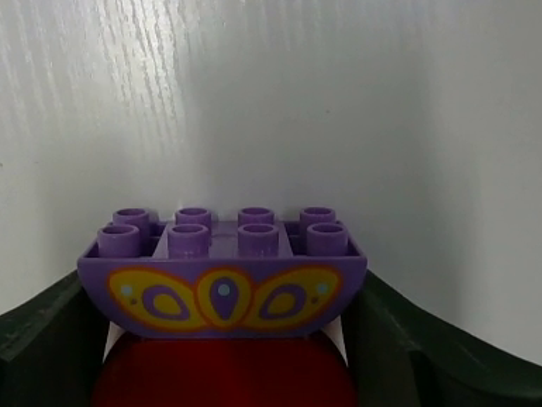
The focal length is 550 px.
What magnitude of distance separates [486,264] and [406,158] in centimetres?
3.9

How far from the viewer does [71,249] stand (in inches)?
5.76

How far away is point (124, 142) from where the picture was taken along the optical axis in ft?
0.46

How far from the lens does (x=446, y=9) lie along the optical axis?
0.14m

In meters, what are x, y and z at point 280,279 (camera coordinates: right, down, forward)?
(0.002, 0.016, 0.116)

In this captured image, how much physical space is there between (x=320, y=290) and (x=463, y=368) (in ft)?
0.14

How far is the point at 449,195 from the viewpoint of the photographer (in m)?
0.15

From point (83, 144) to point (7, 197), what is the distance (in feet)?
0.08

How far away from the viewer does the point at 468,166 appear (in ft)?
0.49

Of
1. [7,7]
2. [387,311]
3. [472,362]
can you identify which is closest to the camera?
[472,362]

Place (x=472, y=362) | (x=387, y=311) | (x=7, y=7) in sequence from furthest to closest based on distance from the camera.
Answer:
(x=7, y=7), (x=387, y=311), (x=472, y=362)

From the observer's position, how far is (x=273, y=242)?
0.12 meters

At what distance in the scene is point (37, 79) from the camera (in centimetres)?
13.6

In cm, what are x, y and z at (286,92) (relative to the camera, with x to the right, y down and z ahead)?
(0.4, -2.8, 14.1)

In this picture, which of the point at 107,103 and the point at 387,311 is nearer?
the point at 387,311

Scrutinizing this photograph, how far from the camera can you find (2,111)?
137 millimetres

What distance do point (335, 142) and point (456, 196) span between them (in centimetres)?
3.7

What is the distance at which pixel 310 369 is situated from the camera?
125 mm

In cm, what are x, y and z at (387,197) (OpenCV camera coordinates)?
(3.1, -0.1, 15.0)

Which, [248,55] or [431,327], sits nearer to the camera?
[431,327]

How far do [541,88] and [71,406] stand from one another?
13.7 cm

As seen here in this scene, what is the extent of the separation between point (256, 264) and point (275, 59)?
55 mm

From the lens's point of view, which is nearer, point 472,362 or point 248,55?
point 472,362
